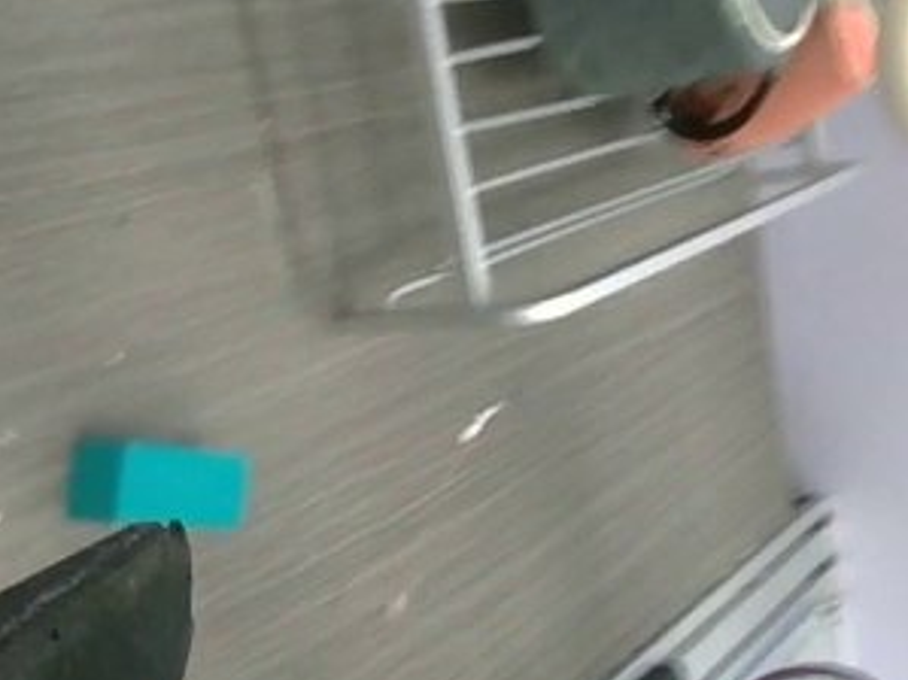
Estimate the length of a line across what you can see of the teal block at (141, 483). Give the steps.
Actual size ≈ 5.7 cm
Edges: (65, 474), (249, 496)
Size in the image = √((249 − 65)² + (496 − 474)²) = 185 px
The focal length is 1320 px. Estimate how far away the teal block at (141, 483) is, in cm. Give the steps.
Depth = focal length × actual size / size in the image = 1320 × 5.7 / 185 = 40.7 cm
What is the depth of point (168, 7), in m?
0.431
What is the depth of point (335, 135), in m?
0.495
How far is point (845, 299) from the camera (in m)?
0.799
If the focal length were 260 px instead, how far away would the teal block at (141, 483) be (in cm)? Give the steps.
Depth = focal length × actual size / size in the image = 260 × 5.7 / 185 = 8.0 cm
